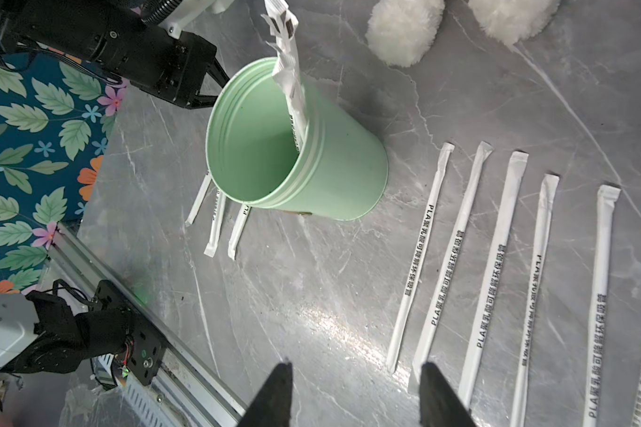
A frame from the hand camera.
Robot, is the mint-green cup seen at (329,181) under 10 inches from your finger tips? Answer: yes
